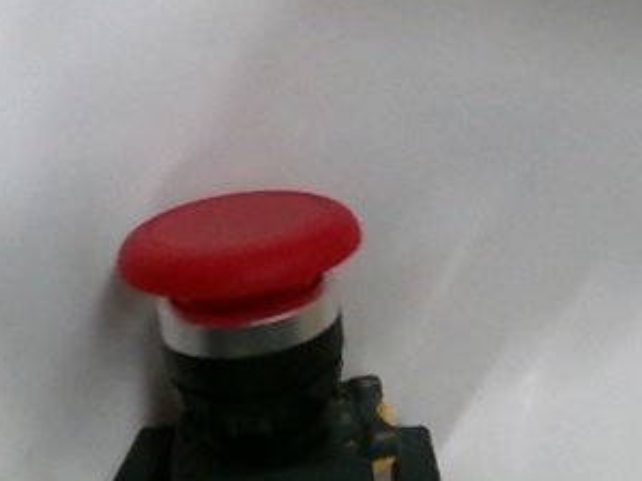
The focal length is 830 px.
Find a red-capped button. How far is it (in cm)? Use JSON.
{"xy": [243, 258], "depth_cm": 12.5}
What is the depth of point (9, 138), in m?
0.138
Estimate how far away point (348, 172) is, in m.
0.155
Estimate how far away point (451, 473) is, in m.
0.173
